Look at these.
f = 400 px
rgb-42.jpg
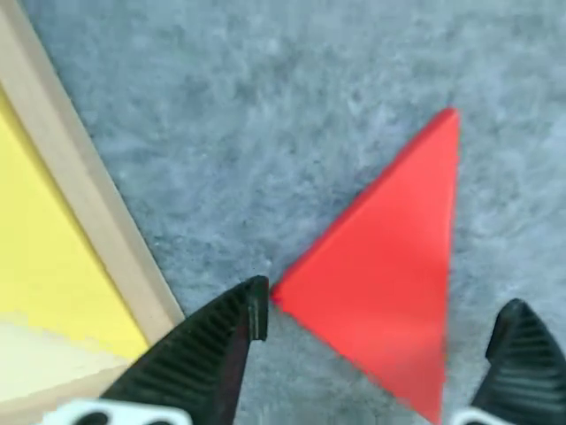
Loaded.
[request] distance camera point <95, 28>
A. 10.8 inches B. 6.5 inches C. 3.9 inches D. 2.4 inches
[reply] C
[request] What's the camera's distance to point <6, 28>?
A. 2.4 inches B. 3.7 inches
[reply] B
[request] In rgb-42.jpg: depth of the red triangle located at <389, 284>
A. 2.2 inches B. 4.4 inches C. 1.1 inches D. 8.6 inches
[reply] B
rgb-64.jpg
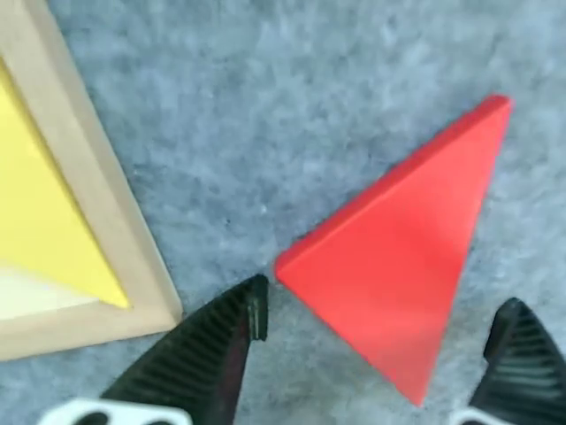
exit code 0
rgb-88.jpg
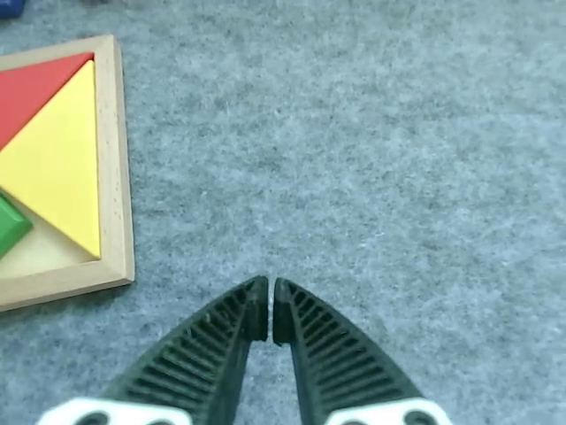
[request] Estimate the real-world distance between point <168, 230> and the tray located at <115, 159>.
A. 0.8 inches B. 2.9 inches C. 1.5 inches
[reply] C
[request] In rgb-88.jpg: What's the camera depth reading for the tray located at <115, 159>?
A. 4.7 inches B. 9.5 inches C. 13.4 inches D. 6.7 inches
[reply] D
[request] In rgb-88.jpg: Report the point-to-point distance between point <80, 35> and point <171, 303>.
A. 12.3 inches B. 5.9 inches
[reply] B
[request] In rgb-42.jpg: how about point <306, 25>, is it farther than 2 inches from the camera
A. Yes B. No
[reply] A
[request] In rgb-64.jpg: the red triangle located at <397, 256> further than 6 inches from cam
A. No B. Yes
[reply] A
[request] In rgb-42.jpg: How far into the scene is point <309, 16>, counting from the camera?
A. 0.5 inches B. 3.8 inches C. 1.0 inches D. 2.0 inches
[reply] B
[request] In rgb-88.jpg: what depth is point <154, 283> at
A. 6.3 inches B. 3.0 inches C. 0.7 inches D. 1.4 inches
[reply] A
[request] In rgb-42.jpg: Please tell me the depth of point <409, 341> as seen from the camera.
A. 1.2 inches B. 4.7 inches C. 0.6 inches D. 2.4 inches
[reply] B
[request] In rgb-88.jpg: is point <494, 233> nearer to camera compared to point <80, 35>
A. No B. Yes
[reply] B
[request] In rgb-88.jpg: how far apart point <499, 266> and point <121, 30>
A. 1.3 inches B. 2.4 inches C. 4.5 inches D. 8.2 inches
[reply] D
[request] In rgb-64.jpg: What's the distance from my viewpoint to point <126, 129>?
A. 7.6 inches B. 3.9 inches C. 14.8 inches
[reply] B
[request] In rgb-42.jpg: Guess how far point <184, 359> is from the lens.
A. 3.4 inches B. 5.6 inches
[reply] A
